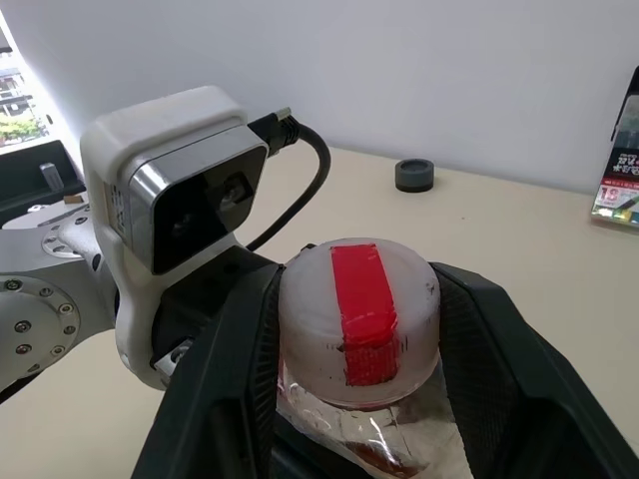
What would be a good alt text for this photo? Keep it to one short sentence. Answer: A robot gripper grasps a capped bottle over a pale table.
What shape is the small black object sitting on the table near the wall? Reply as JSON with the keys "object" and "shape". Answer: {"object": "small black object near the wall", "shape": "short cylinder"}
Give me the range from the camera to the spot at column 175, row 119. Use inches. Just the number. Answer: 4.3
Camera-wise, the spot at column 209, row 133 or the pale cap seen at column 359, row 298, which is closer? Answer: pale cap seen at column 359, row 298
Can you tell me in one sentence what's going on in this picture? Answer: A black robotic gripper holds a clear bottle by its whitish cap, which has a strip of red tape on it, above a cream-coloured table, with another robot arm carrying a camera to the left.
